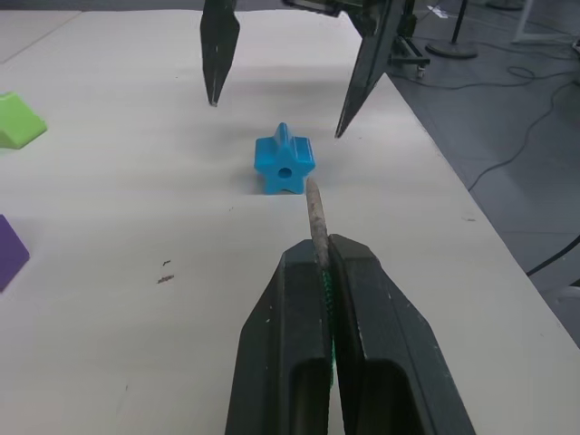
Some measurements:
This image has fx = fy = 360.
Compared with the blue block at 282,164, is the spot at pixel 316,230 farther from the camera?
No.
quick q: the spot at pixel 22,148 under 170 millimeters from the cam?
No.
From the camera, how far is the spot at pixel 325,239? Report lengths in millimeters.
The spot at pixel 325,239 sits about 96 millimeters away.
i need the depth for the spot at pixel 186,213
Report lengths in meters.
The camera is 0.194 meters from the spot at pixel 186,213.
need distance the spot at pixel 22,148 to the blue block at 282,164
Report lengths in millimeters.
Straight line: 196 millimeters.
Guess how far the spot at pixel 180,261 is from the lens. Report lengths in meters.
Looks like 0.168 meters.
